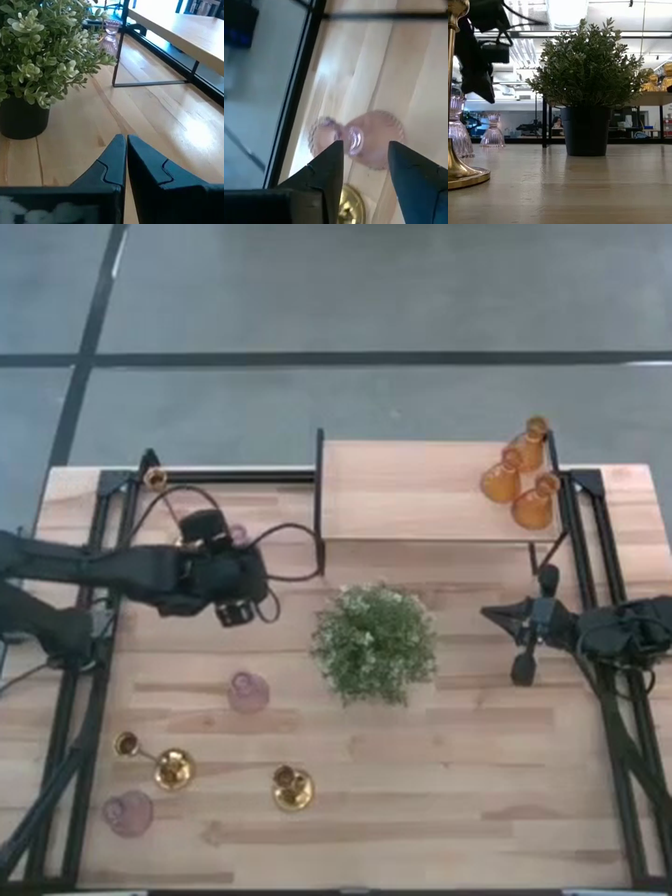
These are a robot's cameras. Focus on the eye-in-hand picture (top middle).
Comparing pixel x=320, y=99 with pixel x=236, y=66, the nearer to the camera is pixel x=320, y=99.
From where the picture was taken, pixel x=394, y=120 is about 22.1 cm away.
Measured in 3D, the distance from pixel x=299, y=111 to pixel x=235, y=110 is 233.4 cm.
